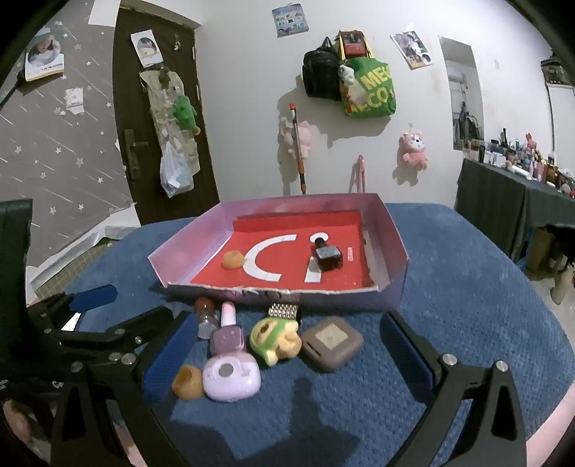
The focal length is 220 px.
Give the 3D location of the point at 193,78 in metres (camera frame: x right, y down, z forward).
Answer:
(-0.679, -1.236, 1.118)

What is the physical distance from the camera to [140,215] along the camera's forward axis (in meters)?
0.879

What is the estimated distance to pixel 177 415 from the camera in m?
0.137

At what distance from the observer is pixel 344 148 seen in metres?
1.280

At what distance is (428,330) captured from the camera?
181mm

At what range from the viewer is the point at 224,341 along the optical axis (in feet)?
0.633

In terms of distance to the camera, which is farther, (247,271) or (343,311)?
(247,271)

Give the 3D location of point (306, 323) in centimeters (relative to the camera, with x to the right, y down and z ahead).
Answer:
(2.0, 7.8, 22.5)

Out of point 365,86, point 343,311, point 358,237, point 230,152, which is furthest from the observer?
point 230,152

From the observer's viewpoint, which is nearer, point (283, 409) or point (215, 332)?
point (283, 409)

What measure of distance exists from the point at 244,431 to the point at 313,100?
1.503m

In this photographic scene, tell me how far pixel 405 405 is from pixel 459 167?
1.643 meters

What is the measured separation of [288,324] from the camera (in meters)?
0.188

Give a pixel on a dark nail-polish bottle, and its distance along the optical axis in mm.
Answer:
[327,257], 288 mm

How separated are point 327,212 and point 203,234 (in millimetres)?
234

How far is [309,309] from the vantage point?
233 millimetres

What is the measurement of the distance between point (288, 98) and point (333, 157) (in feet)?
1.641

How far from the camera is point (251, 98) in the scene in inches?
47.76

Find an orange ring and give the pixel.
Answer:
(232,259)
